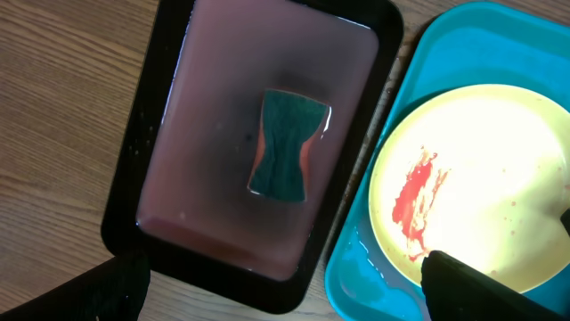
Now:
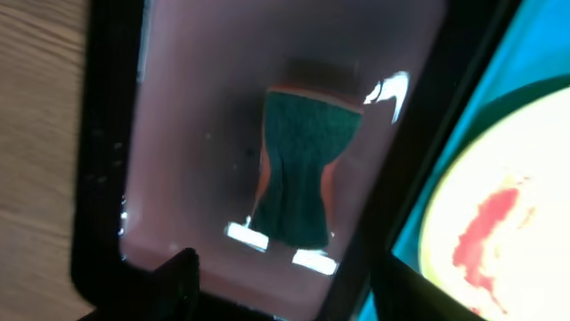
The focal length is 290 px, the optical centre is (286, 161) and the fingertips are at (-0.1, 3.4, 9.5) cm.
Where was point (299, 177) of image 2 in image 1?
[286, 149]
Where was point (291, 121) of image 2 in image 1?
[281, 109]
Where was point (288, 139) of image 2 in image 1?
[279, 122]
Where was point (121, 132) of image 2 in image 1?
[155, 118]
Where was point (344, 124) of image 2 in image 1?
[316, 111]
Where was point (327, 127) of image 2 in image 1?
[305, 114]
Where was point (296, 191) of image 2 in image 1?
[283, 159]
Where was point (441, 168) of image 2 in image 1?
[380, 143]
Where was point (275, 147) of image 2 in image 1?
[270, 128]
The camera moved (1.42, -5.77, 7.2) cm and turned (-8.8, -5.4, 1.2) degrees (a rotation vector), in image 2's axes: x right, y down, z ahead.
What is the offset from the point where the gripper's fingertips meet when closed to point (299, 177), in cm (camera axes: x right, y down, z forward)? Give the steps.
Match in image 1: (286, 149)
Lens distortion: small
Without the rotation = (286, 149) rotated by (8.8, 5.4, -1.2) degrees = (313, 103)
Shift in y = 103 - 177 = -74 px
Pixels from centre = 103 - 161 = -58 px
Depth = (focal length · move down - pixels from centre · move ahead) / shift = (290 · (-5.77) - (-58) · 7.2) / (-74) = (-1673.3 - (-417.6)) / (-74) = -1255.7 / (-74) = 17.0 cm
Right of the camera = (x - centre x) · depth / focal length = (299 - 286) · 17.0 / 290 = 0.8 cm
Down from the camera = (y - centre y) · depth / focal length = (177 - 161) · 17.0 / 290 = 0.9 cm
Offset = (right, down, depth) - fingertips = (0.8, 0.9, 17.0) - (-0.1, 3.4, 9.5) = (0.9, -2.5, 7.5) cm
Between the fingers? no
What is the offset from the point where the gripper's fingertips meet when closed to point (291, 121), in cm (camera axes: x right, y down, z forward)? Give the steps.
Match in image 1: (281, 109)
Lens distortion: small
Without the rotation = (281, 109) rotated by (8.8, 5.4, -1.2) degrees = (307, 61)
Shift in y = 61 - 121 = -60 px
Pixels from centre = 61 - 161 = -100 px
Depth = (focal length · move down - pixels from centre · move ahead) / shift = (290 · (-5.77) - (-100) · 7.2) / (-60) = (-1673.3 - (-720)) / (-60) = -953.3 / (-60) = 15.9 cm
Right of the camera = (x - centre x) · depth / focal length = (291 - 286) · 15.9 / 290 = 0.3 cm
Down from the camera = (y - centre y) · depth / focal length = (121 - 161) · 15.9 / 290 = -2.2 cm
Offset = (right, down, depth) - fingertips = (0.3, -2.2, 15.9) - (-0.1, 3.4, 9.5) = (0.4, -5.6, 6.4) cm
Between the fingers? no
